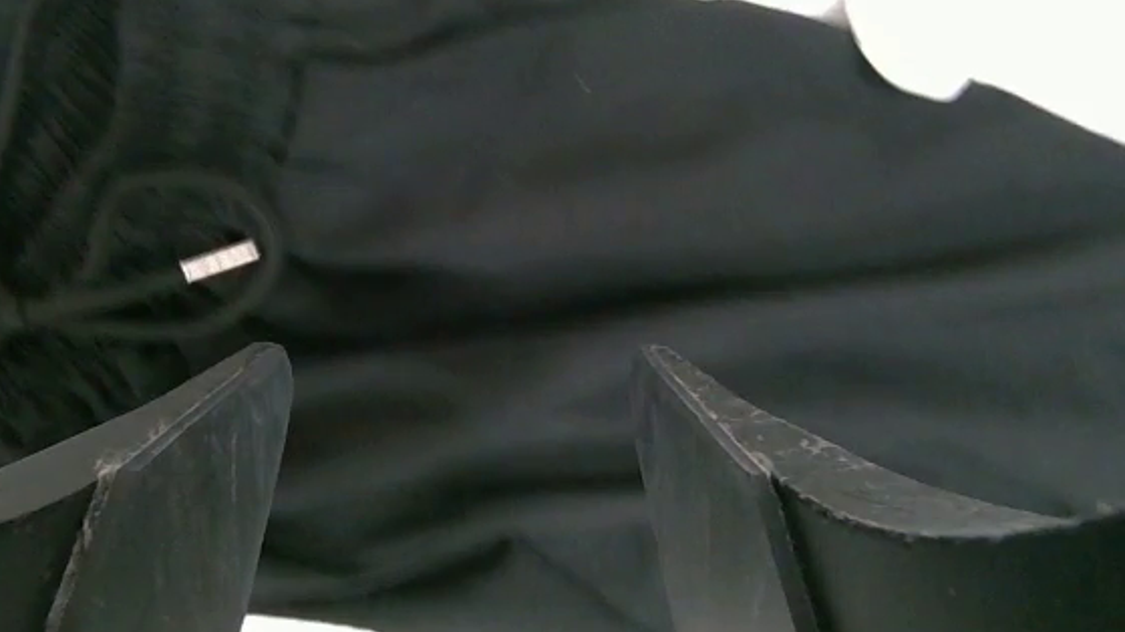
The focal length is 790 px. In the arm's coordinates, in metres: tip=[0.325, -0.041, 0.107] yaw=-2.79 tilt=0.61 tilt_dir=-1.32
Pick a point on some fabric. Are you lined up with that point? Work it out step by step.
Fabric: pixel (528, 170)
Spot straight below the gripper: (448, 264)
Offset right in the image: about 0.023 m
Offset up in the image: about 0.024 m
Image right, in the arm's axes = (cos(yaw), sin(yaw)) = (cos(-2.79), sin(-2.79)) = (-0.939, -0.344)
Image up, in the arm's axes = (-sin(yaw), cos(yaw)) = (0.344, -0.939)
Move = offset right * image right + offset up * image up = 0.023 * (-0.939, -0.344) + 0.024 * (0.344, -0.939) = (-0.013, -0.030) m
New position = tip + move = (0.325, -0.041) + (-0.013, -0.030) = (0.312, -0.071) m
Distance to move = sqrt((-0.013)^2 + (-0.030)^2) = 0.033 m
Lined up (within 0.02 m)? 0.033 >= 0.02, so no
